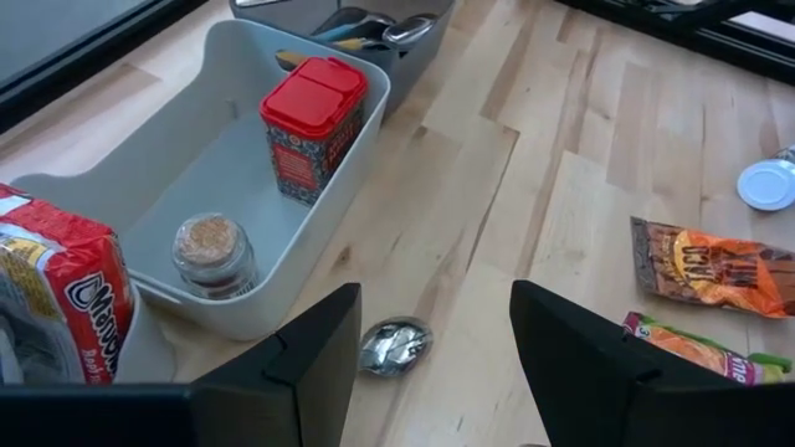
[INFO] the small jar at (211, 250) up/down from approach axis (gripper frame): Down 0.026 m.
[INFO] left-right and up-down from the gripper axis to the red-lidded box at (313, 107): Left 0.063 m, up 0.041 m.
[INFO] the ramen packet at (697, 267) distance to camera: 0.313 m.
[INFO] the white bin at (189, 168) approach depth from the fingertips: 0.204 m.
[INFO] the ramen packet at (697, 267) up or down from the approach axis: Down.
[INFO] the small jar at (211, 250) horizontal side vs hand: Left.
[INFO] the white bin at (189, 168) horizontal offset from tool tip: Left 0.172 m.
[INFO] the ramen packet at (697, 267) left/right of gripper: Right.
